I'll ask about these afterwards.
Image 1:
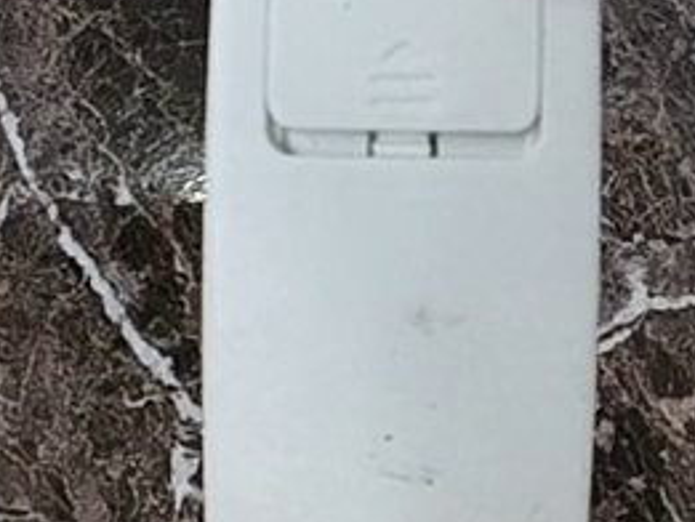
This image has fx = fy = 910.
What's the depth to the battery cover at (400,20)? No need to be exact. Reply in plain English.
8 cm.
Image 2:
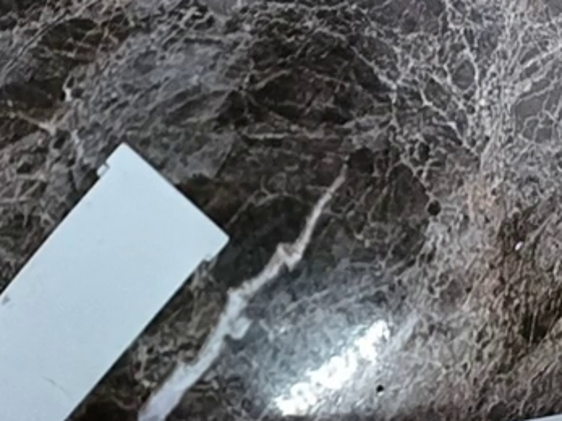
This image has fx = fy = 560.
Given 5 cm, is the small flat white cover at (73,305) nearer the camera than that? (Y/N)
N
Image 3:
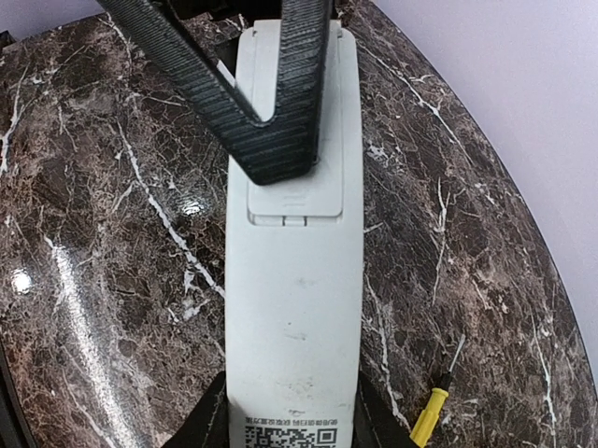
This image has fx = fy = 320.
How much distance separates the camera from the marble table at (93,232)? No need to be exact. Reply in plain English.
The depth is 26 cm.
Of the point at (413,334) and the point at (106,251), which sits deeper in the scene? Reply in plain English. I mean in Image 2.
The point at (413,334) is the farther one.
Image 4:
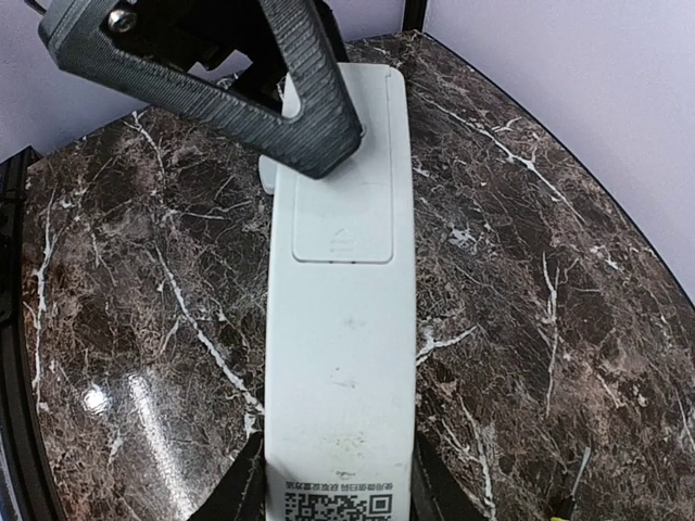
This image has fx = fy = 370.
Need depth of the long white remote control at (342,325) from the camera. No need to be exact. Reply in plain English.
About 8 cm.
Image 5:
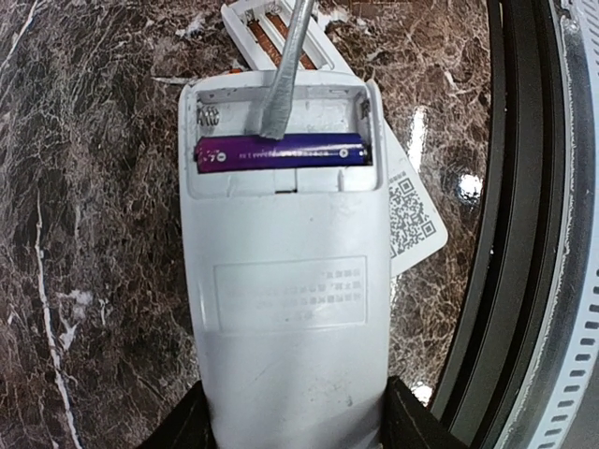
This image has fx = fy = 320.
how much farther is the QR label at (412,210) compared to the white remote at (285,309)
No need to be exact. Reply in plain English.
Estimated 4 cm.
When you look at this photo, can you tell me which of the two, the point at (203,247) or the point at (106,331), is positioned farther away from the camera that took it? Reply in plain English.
The point at (106,331) is deeper.
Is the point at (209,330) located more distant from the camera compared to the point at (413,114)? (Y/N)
N
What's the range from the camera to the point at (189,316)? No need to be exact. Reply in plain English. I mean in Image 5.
It's 14 cm away.
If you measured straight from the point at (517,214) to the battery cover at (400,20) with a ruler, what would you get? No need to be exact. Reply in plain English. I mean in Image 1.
Around 2 cm.
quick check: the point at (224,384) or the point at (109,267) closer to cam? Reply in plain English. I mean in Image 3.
The nearer one is the point at (224,384).
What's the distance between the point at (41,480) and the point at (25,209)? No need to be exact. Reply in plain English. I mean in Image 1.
Around 9 cm.
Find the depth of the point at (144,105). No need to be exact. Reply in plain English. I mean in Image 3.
The point at (144,105) sits about 33 cm away.
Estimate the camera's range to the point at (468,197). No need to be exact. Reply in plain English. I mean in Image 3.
It's roughly 39 cm from the lens.
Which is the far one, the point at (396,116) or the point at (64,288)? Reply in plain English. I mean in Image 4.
Farther: the point at (64,288)
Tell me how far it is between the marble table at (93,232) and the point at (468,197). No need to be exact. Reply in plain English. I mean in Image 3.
The distance is about 45 cm.
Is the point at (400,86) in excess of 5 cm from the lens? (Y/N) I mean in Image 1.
Y
